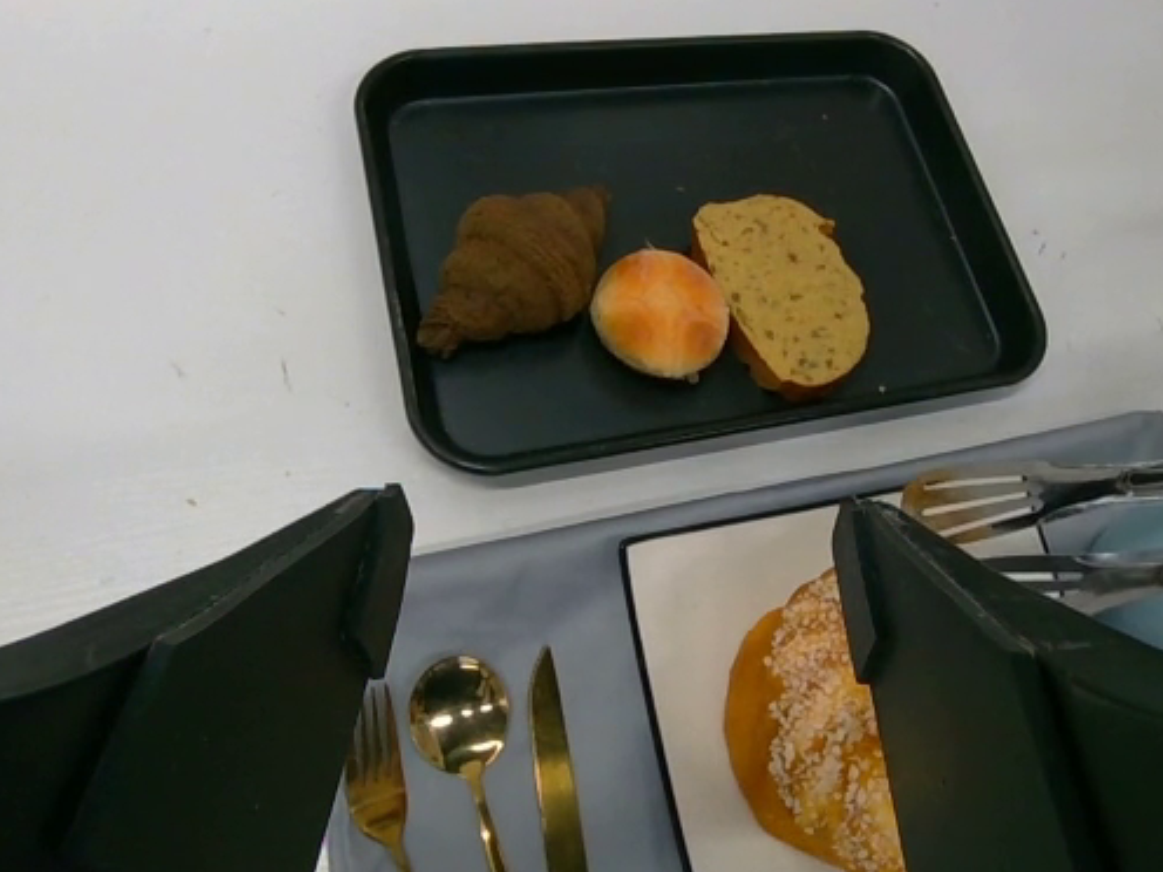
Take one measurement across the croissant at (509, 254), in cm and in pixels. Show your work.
Physical span ≈ 6.6 cm
Opposite edges: (505, 196), (516, 334)
Apparent span = √((516 - 505)² + (334 - 196)²) = 138 px
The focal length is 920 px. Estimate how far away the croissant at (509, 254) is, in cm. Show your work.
Distance = focal length × physical span / apparent span = 920 × 6.6 / 138 = 44.0 cm
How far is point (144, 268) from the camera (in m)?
0.428
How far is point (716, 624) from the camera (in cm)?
40.2
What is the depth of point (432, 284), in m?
0.454
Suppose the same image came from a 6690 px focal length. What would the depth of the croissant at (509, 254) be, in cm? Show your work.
Distance = focal length × physical span / apparent span = 6690 × 6.6 / 138 = 320.0 cm
